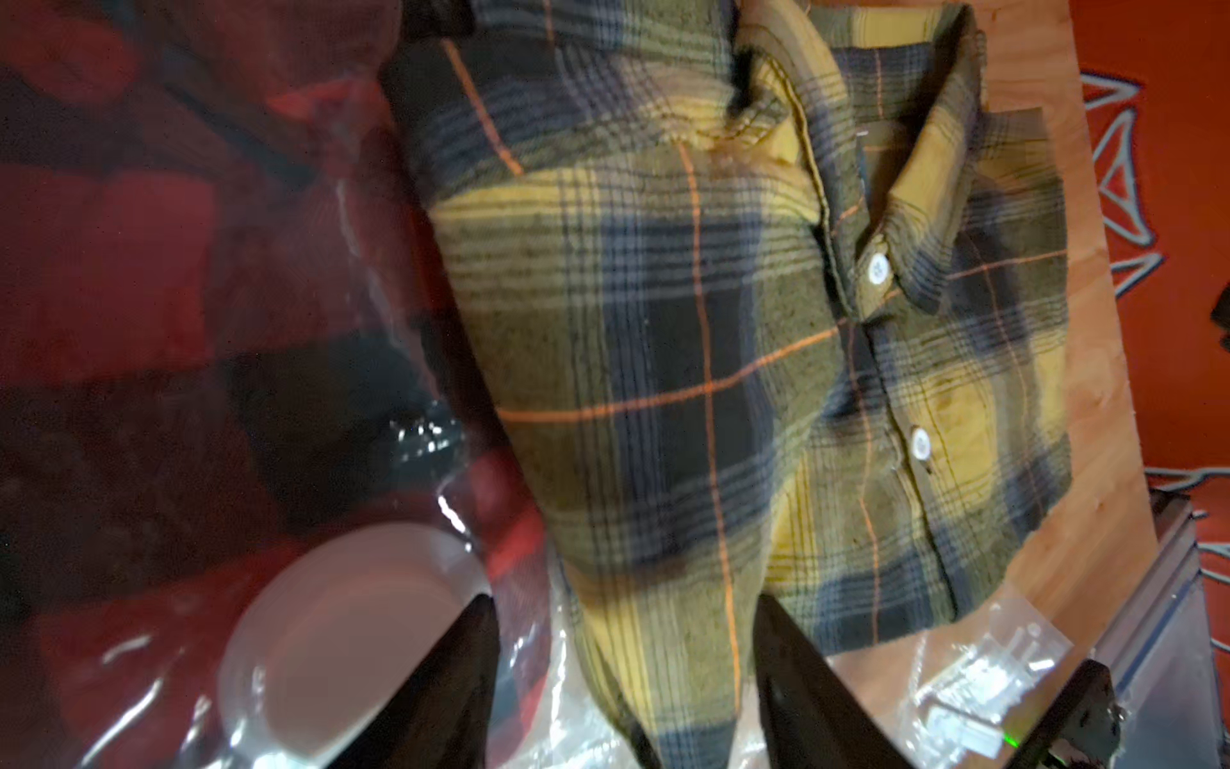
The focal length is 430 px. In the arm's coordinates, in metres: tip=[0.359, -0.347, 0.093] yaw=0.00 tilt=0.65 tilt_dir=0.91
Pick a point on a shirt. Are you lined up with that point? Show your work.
Shirt: at (753, 236)
Going straight down, the gripper lands at: (577, 566)
Gap right in the image ≈ 0.045 m
Gap up in the image ≈ 0.088 m
Image right, in the arm's axes = (cos(yaw), sin(yaw)) = (cos(0.00), sin(0.00)) = (1.000, 0.000)
Image up, in the arm's axes = (-sin(yaw), cos(yaw)) = (0.000, 1.000)
Move = gap right × image right + gap up × image up = 0.045 × (1.000, 0.000) + 0.088 × (0.000, 1.000) = (0.045, 0.088) m
New position = tip + move = (0.359, -0.347) + (0.045, 0.088) = (0.404, -0.259) m
Distance to move = √(0.045² + 0.088²) = 0.099 m
Lined up (within 0.02 m)? 0.099 ≥ 0.02, so no
